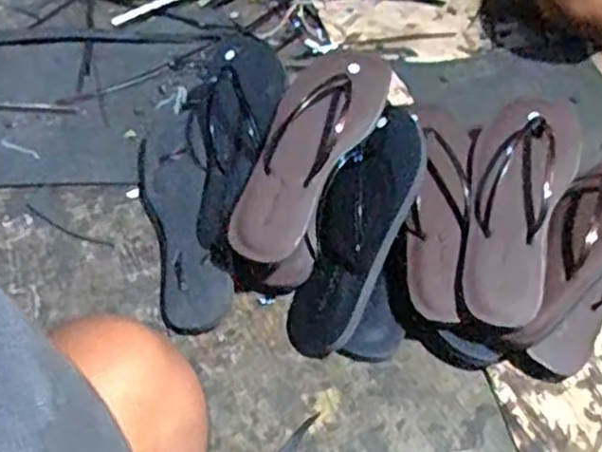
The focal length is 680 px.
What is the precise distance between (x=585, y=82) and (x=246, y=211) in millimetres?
539

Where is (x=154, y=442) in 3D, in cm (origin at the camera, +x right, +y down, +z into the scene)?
(-8.1, 11.8, 37.4)

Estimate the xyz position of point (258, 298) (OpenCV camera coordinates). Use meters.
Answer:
(-0.043, 0.072, 0.679)

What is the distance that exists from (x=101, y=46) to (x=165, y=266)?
0.40 m

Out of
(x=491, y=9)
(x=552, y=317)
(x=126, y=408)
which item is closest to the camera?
(x=126, y=408)

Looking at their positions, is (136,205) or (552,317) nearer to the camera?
(552,317)

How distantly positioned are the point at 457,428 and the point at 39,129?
0.59 metres

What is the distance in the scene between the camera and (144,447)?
0.37 metres

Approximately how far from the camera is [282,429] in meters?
0.60

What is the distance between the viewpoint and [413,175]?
0.65 metres

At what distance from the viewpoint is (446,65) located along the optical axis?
2.986 ft

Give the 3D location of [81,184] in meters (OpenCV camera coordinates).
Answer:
(-0.249, -0.047, 0.771)

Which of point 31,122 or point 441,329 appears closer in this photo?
point 441,329

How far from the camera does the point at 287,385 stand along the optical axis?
2.052 feet

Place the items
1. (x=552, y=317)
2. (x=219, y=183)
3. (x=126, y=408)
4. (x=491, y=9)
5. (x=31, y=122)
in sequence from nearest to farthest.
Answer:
(x=126, y=408) < (x=552, y=317) < (x=219, y=183) < (x=31, y=122) < (x=491, y=9)

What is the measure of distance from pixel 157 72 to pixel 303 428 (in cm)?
51.0

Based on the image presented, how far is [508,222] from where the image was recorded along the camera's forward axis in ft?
2.07

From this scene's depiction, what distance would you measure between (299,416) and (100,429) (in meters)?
0.45

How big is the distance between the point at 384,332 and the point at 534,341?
135 mm

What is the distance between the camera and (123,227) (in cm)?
73.9

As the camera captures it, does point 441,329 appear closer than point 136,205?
Yes

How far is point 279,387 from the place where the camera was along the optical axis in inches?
24.58

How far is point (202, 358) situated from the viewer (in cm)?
64.6
